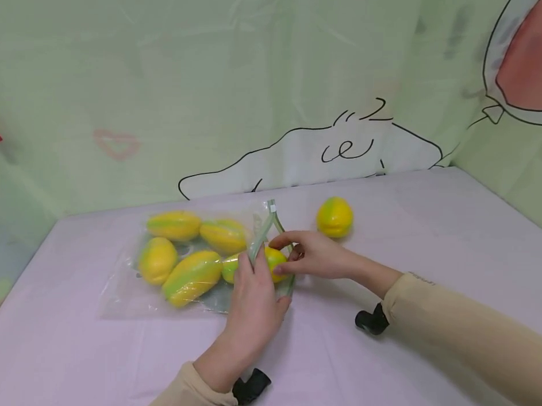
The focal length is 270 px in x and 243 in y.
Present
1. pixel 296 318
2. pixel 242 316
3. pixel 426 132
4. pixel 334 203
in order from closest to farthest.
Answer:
pixel 242 316 → pixel 296 318 → pixel 334 203 → pixel 426 132

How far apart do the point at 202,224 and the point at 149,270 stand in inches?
5.14

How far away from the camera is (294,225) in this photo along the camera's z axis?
693mm

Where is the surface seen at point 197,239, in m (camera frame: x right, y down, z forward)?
(-0.145, 0.080, 0.534)

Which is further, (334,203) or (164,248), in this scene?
(334,203)

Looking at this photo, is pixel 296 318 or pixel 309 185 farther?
pixel 309 185

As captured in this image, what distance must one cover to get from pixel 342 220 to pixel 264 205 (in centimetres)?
15.1

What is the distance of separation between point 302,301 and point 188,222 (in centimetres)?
26.3

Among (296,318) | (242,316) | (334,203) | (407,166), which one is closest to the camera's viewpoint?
(242,316)

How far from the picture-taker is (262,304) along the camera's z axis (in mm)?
332

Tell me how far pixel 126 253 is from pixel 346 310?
397 millimetres

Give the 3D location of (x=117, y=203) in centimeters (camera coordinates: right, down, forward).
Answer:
(-36.0, 0.1, 62.3)

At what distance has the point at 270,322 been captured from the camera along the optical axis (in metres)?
0.33

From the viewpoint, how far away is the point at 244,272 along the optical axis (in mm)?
369

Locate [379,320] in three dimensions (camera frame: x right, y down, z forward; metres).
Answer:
(0.141, 0.170, 0.367)

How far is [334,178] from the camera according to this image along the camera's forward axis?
2.263 ft

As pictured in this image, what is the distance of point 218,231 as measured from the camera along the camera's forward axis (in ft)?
1.66

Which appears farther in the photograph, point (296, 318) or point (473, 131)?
point (473, 131)

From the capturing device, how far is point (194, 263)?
1.463 feet

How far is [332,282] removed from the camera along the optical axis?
0.46 meters

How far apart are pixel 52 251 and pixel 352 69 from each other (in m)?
0.70

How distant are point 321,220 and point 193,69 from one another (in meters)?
0.36

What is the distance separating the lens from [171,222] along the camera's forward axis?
1.733 feet
